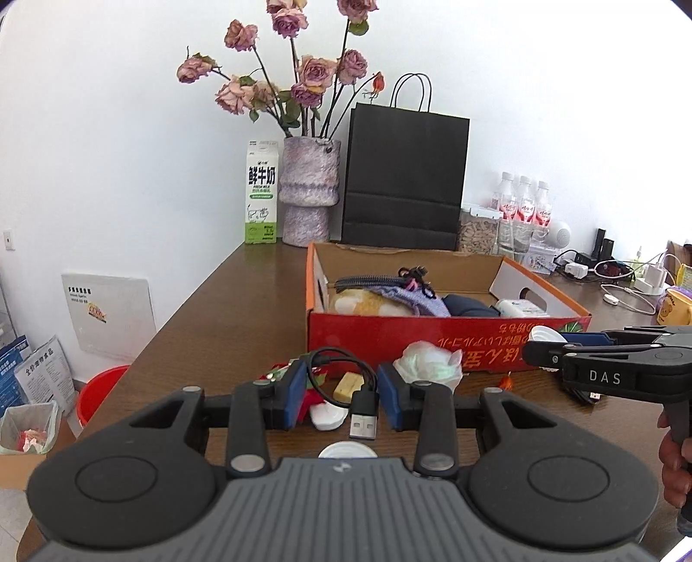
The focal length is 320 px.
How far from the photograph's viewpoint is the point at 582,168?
726mm

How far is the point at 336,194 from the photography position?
0.686 meters

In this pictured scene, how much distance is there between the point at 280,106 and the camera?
0.584 metres

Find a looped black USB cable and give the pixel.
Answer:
(363, 411)

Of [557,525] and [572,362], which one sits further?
[572,362]

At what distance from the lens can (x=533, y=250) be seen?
2.251 ft

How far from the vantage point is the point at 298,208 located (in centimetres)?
68.1

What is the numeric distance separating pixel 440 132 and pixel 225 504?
0.721 metres

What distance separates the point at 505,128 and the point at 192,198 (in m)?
0.853

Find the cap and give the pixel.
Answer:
(543, 334)

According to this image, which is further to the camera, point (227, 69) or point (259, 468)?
point (227, 69)

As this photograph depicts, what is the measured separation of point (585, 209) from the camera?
77.2 cm

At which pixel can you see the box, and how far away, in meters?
[381,337], 0.277 meters

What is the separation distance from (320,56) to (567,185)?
0.769 m

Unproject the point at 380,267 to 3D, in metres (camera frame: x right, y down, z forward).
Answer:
(0.058, -0.034, 0.497)

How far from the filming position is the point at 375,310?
32.8cm

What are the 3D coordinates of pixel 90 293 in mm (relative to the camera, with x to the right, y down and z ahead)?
(-869, 14, 862)

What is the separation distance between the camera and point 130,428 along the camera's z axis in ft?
0.205

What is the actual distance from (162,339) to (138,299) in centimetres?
70.0
